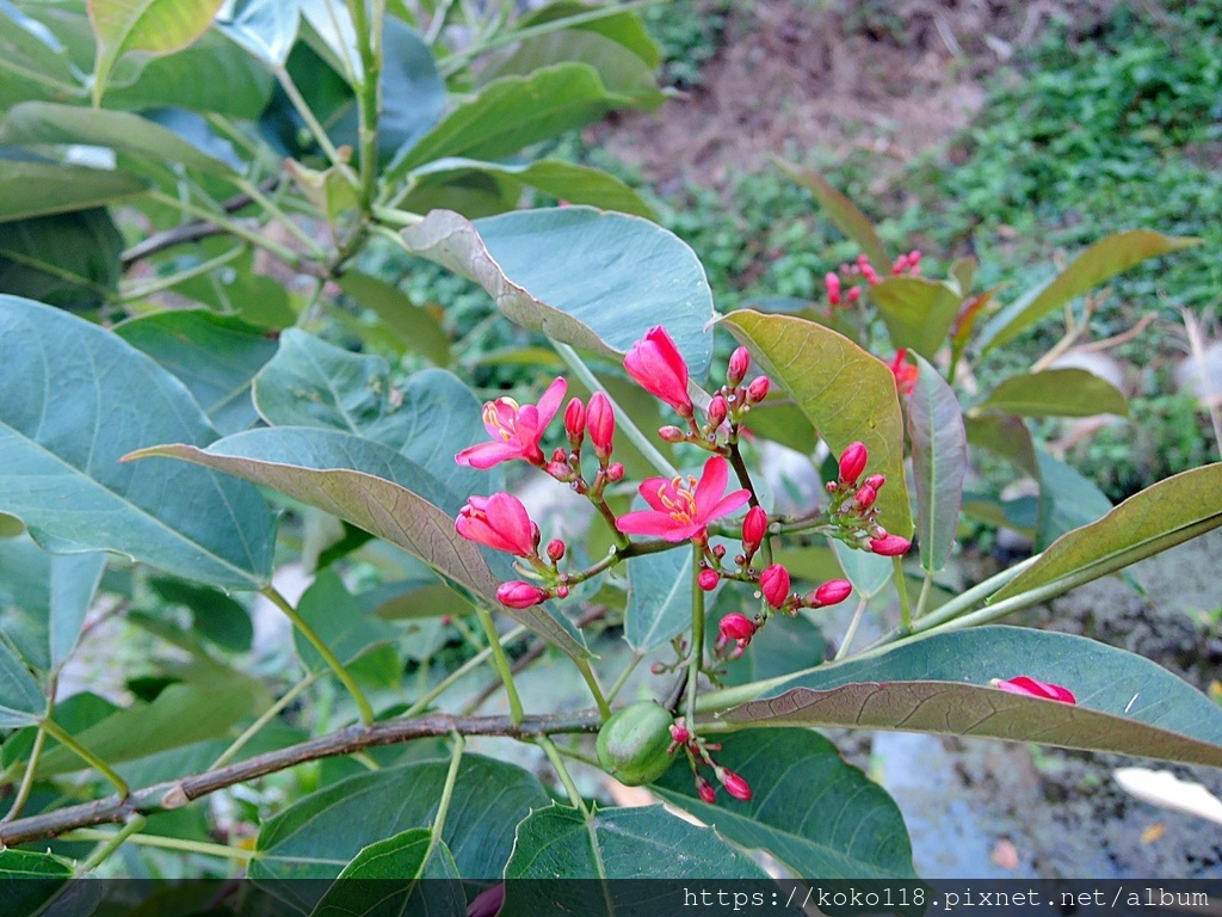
The span of the pink flower at column 683, row 504 along its longest direction is 23 millimetres.
When the green stem at column 165, row 843 and the pinkish red bud at column 1036, row 689 are compared by camera distance, the farther is the green stem.
The width across the green stem at column 165, row 843 works out to 2 millimetres.
